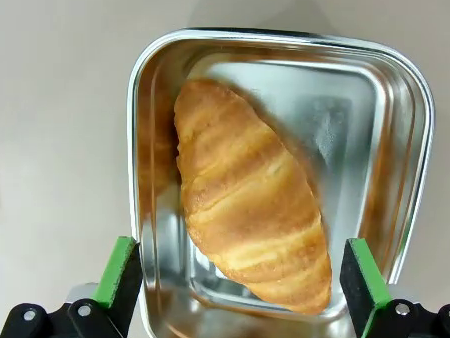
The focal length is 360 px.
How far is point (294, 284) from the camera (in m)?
0.173
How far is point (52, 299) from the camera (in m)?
0.285
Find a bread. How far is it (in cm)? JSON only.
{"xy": [251, 191], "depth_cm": 16.3}
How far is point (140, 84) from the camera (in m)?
0.150
